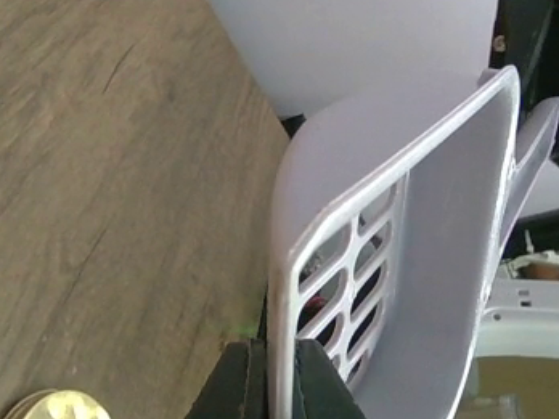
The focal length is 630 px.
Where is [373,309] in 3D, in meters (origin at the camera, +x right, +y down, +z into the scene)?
(0.023, 0.024, 0.159)

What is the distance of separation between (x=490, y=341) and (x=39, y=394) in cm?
34.6

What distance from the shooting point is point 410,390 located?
0.521 feet

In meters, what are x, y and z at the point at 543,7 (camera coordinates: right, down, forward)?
(0.100, -0.076, 0.232)

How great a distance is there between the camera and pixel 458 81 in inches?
4.57

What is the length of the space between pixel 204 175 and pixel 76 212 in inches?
6.69

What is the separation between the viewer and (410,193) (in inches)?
5.60

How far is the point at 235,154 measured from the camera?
0.612m

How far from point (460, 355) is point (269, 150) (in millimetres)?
543

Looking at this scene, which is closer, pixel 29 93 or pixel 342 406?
pixel 342 406

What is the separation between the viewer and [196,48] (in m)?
0.594

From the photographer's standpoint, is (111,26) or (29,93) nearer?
(29,93)

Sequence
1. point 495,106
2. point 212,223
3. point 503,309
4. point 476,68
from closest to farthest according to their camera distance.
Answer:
point 495,106 < point 503,309 < point 212,223 < point 476,68

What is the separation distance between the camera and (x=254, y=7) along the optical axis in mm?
702

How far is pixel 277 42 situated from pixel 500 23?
1.636ft

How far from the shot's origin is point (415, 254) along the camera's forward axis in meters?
0.153

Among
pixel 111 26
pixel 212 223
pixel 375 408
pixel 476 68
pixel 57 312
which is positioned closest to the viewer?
pixel 375 408

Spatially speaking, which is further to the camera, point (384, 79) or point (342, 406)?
point (384, 79)

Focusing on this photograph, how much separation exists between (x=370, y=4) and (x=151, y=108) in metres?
0.311

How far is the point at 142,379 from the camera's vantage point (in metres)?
0.417

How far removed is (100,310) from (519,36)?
0.291m

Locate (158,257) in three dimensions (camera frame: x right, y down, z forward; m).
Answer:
(-0.088, 0.034, 0.462)

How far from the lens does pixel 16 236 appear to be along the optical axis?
1.147 feet
